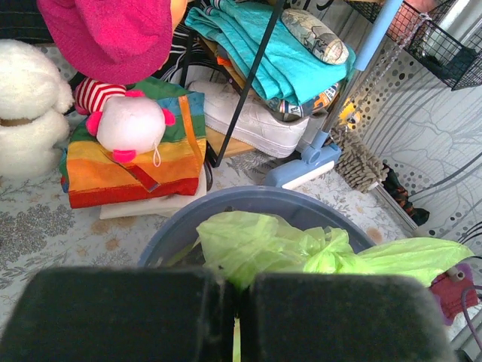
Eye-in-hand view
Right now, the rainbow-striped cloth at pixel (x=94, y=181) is 41.0cm from the gripper tips.
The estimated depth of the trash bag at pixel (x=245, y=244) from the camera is 9.8cm.
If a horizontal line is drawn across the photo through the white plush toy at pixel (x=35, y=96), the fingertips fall below it.
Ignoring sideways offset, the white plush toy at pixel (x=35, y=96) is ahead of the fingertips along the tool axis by 27.2cm.
